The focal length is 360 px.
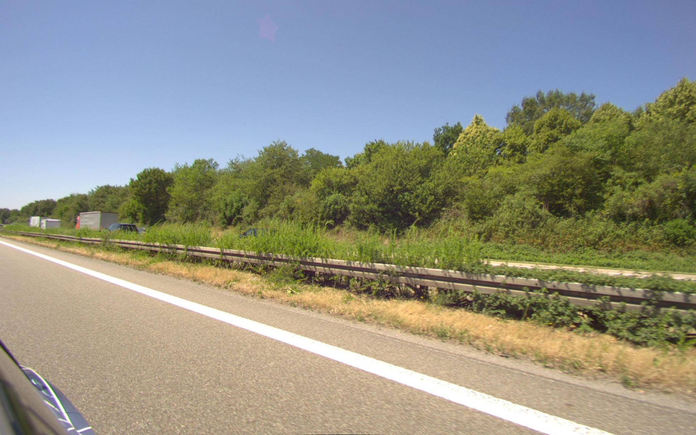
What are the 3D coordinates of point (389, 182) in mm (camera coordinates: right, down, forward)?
(4294, -3024, 33045)

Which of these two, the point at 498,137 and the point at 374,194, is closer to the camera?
the point at 374,194

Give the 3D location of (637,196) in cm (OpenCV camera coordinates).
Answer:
(1818, -117, 2229)

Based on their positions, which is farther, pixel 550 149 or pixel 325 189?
pixel 325 189

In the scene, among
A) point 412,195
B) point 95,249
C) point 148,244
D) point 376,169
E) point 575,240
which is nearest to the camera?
point 148,244

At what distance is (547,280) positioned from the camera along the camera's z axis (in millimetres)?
4916

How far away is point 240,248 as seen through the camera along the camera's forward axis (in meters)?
10.2

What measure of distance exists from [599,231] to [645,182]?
588cm

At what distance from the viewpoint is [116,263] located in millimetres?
13736

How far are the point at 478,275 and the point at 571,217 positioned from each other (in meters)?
22.9

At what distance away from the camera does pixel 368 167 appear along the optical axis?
3616cm

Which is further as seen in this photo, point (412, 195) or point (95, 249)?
point (412, 195)

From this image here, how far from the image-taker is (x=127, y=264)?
43.7ft

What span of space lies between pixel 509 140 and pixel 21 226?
56.2m

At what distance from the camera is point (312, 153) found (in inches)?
2453

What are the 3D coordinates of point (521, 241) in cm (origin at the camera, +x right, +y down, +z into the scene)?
(1265, 171, 2564)

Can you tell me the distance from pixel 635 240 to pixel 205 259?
2383 centimetres

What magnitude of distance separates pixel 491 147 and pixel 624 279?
3220 cm

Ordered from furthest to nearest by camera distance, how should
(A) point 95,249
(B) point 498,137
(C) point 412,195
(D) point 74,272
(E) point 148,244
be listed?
(B) point 498,137
(C) point 412,195
(A) point 95,249
(E) point 148,244
(D) point 74,272

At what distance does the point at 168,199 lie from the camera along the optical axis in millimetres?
72834

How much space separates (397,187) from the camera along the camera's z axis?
106 feet

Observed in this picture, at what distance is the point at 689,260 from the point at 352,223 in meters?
25.7

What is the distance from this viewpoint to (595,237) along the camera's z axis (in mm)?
22682
